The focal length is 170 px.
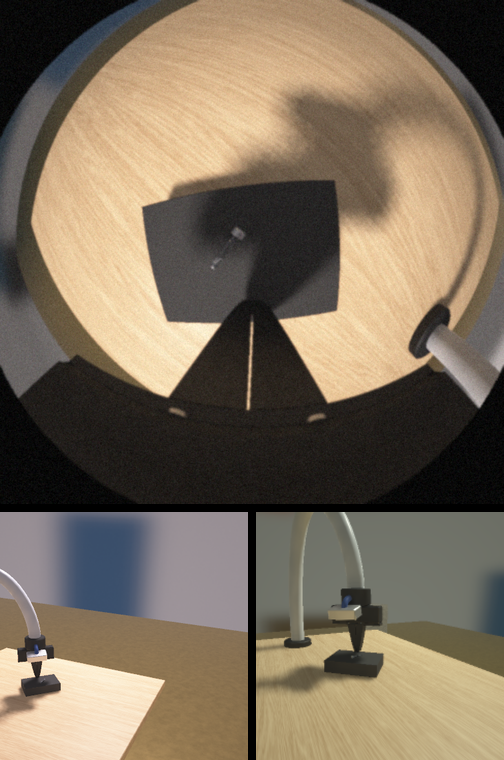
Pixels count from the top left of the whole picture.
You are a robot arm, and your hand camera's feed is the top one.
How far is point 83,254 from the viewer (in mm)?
144

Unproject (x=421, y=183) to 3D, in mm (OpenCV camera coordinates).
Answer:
(182, -74, 109)

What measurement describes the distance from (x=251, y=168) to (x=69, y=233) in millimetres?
257

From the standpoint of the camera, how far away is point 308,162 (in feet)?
0.384

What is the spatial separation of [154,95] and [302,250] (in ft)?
0.698

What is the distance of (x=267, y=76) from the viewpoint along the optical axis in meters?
0.100

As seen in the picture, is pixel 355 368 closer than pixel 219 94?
No

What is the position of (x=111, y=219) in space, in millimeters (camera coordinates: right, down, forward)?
(-144, -33, 134)

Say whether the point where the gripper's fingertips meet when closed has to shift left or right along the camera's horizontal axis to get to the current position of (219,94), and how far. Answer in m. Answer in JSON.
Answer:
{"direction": "left", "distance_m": 0.029}

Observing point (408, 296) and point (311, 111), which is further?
point (408, 296)

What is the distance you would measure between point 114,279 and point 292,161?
0.212 metres

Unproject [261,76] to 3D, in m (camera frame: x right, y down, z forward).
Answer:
(0.009, -0.163, 0.100)

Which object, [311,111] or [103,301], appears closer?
[311,111]

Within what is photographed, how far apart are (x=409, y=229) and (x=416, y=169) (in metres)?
0.070

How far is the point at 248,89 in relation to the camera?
0.104 m

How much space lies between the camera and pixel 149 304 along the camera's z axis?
0.489 feet

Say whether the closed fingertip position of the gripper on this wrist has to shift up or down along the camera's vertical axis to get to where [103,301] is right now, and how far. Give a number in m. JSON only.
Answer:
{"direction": "down", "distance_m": 0.027}

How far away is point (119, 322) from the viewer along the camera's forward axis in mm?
159

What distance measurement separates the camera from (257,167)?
12.0cm

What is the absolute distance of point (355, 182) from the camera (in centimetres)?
11.7

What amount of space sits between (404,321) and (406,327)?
0.56 inches

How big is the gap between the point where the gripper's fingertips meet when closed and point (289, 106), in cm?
16.4

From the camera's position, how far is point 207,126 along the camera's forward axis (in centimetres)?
11.4

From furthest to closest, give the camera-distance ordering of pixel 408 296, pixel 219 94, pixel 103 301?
pixel 103 301, pixel 408 296, pixel 219 94

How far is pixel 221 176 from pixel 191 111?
0.248 feet

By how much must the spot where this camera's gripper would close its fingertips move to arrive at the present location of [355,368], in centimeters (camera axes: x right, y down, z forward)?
(13.2, 11.2, 5.0)

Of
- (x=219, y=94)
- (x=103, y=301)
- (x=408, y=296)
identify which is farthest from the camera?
(x=103, y=301)
